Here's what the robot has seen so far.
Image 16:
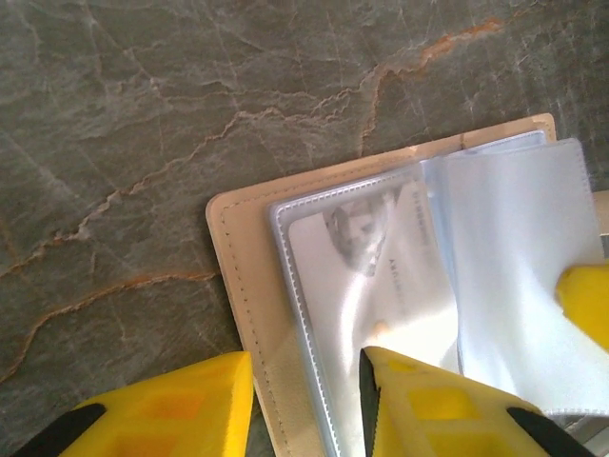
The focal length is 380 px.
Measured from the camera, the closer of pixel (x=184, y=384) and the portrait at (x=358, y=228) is pixel (x=184, y=384).
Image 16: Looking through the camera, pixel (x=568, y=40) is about 0.183 m away.
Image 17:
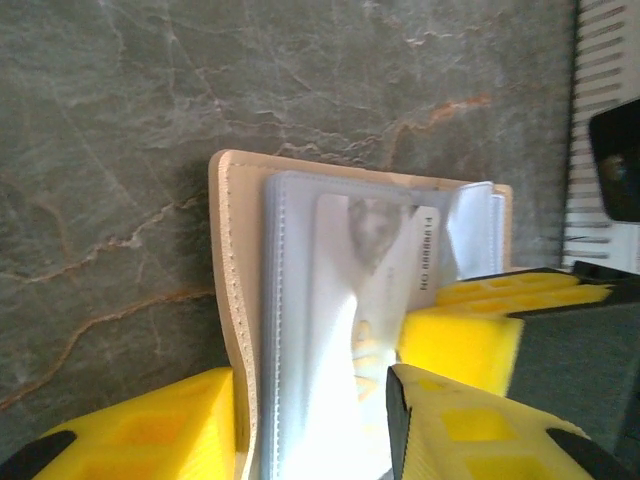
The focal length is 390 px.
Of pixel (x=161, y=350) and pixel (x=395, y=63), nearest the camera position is pixel (x=161, y=350).
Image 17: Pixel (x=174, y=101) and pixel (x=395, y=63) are 0.087 m apart.
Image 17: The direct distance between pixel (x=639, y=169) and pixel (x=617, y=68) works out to 0.155 m.
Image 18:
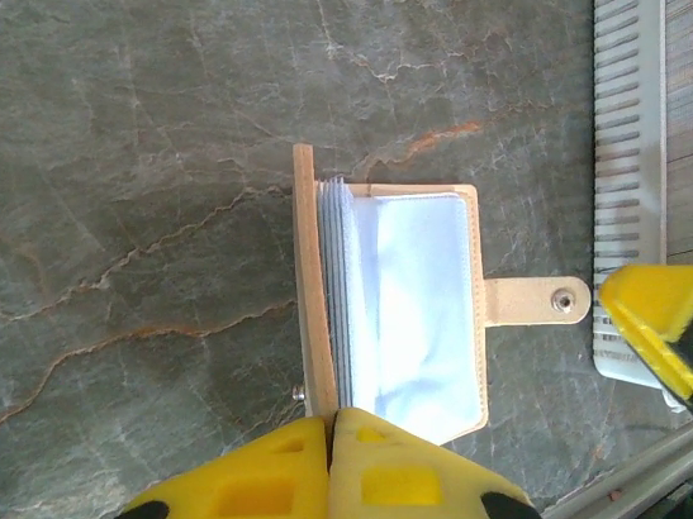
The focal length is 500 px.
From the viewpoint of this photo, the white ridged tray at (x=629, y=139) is 0.285 m away.
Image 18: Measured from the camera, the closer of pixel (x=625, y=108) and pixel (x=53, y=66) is pixel (x=53, y=66).
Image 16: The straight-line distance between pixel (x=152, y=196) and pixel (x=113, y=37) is 0.037 m.
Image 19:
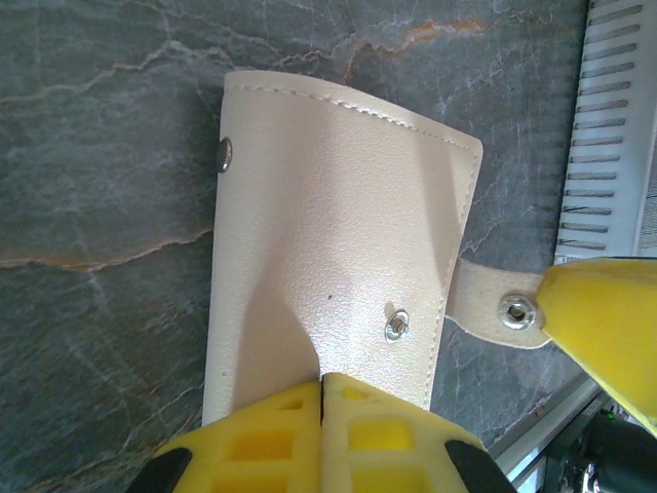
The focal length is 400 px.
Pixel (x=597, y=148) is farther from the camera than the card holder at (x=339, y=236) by 0.136 m.
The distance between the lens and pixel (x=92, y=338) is 0.073 m.
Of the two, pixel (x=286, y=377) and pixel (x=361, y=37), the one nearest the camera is pixel (x=286, y=377).
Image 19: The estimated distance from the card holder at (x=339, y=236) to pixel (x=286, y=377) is 0.031 m.
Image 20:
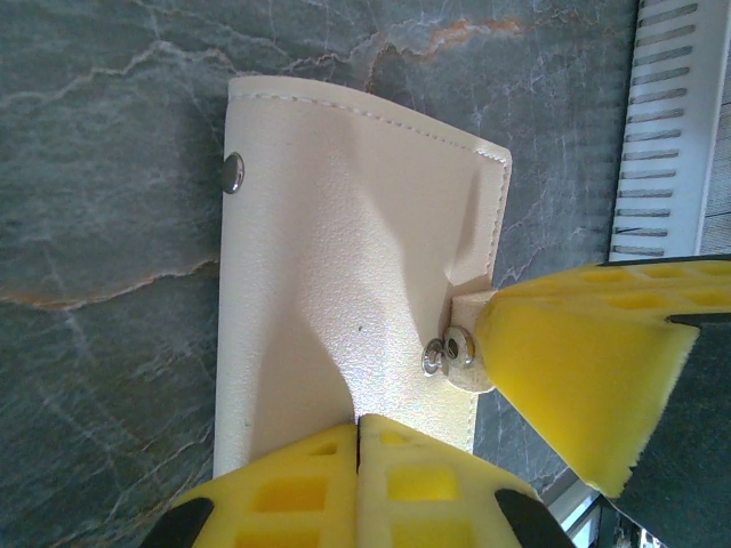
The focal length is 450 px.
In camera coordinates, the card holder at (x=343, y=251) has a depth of 0.080 m.
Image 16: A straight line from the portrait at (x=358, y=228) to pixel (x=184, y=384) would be 0.061 m long.
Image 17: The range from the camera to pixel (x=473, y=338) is 0.110 m.
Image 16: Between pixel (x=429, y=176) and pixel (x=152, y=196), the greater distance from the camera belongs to pixel (x=429, y=176).
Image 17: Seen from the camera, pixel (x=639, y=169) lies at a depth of 0.135 m.
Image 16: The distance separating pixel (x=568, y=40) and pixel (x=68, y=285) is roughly 0.235 m.
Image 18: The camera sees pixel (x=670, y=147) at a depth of 0.269 m.
